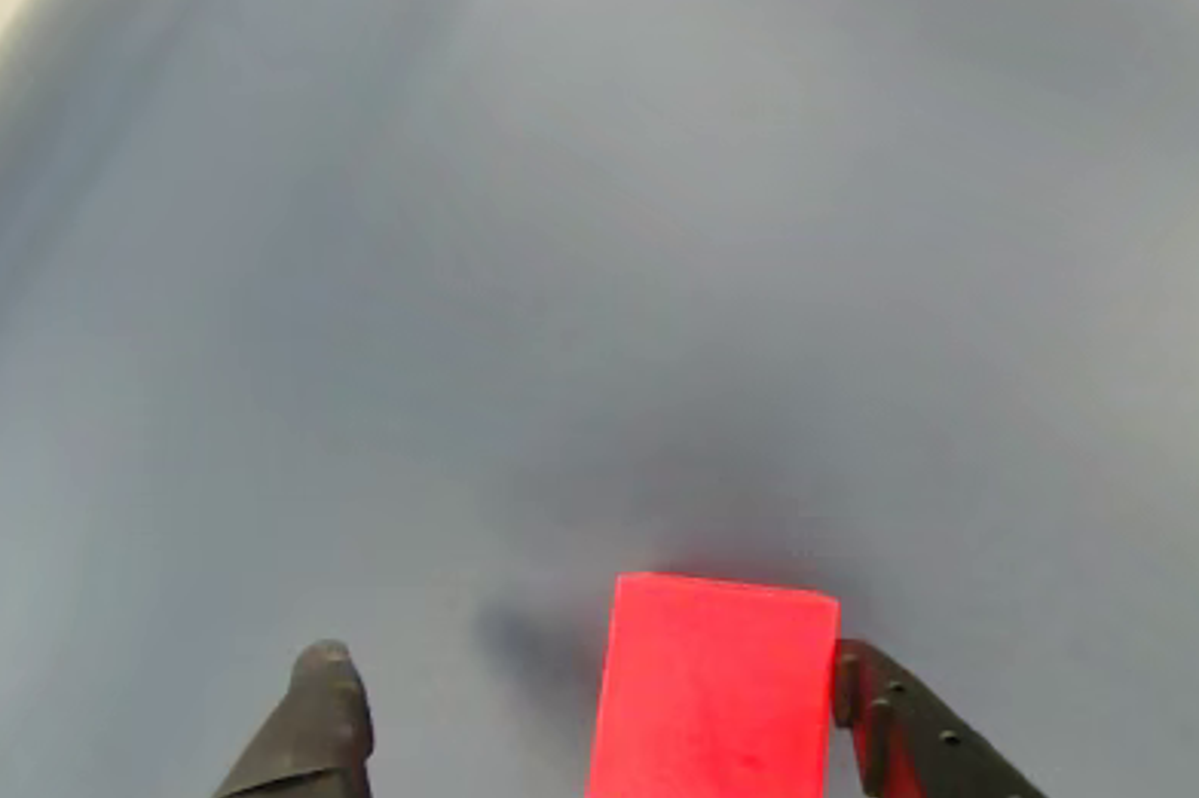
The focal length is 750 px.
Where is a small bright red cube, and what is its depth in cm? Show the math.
Pixel: (714, 671)
Endpoints: (605, 692), (826, 719)
Apparent span = sqrt((826 - 605)^2 + (719 - 692)^2) = 223 px
Physical span ≈ 3.6 cm
Distance from the camera = focal length * physical span / apparent span = 750 * 3.6 / 223 = 12.1 cm
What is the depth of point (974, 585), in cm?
15.8
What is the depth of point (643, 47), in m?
0.17
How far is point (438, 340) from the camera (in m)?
0.17
